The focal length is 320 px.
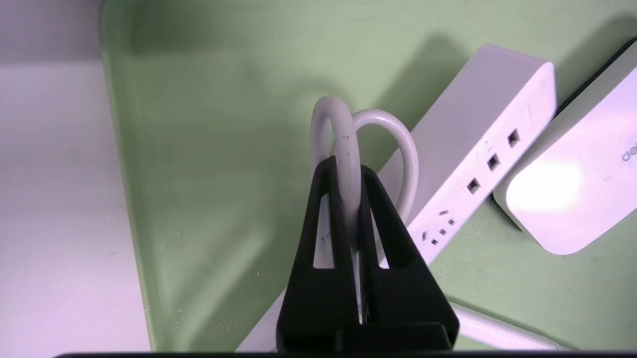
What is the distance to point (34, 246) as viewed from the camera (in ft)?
0.591

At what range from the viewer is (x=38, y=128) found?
17.0 centimetres

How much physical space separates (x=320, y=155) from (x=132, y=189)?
0.110m

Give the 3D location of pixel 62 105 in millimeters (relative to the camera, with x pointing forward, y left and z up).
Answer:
(169, 136, 40)

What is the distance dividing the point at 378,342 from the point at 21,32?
0.716 feet

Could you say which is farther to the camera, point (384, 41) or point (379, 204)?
point (384, 41)

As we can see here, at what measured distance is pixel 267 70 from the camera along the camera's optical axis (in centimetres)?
17.2

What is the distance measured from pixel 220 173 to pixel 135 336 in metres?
0.115

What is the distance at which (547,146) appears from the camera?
0.161 m

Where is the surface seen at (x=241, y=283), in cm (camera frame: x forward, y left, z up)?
(19.1, 4.6, -6.1)

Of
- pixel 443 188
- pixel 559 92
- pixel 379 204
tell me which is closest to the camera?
pixel 379 204

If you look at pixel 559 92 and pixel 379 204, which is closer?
pixel 379 204

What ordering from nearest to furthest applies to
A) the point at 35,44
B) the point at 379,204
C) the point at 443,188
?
the point at 379,204, the point at 443,188, the point at 35,44

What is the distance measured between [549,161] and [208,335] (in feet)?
0.706

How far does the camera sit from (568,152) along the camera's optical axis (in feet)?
0.527

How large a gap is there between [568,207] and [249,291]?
0.184 m

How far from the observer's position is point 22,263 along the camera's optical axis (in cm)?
18.1

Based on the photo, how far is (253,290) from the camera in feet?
0.632

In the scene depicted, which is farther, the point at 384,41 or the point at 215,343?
the point at 215,343

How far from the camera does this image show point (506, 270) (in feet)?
0.669

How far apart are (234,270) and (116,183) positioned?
0.271 feet

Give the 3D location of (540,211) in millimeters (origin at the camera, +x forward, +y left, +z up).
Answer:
(169, -118, -16)

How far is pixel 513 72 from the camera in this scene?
0.438 ft
